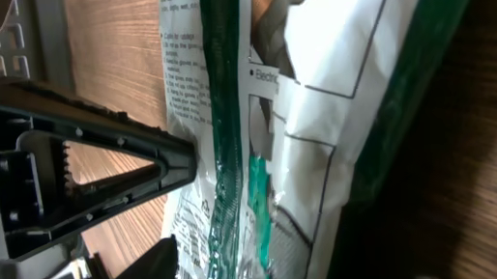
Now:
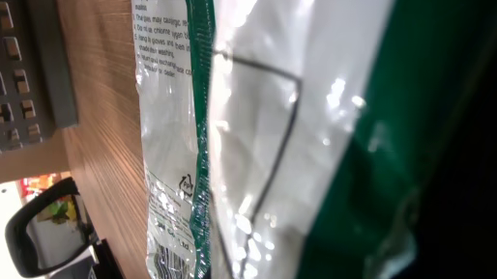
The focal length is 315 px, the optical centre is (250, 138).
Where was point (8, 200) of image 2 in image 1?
out of view
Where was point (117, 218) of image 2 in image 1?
[116, 232]
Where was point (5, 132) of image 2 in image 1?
hidden
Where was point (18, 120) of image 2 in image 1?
hidden
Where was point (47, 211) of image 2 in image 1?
hidden
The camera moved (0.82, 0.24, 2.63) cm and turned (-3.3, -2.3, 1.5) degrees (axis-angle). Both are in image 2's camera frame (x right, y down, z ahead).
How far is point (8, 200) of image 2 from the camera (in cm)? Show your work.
Same point in image 1: out of view, so can't triangulate
Estimated depth ≈ 222.7 cm
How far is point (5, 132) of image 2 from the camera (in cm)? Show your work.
Same point in image 1: hidden, so can't triangulate
Estimated depth ≈ 36.8 cm
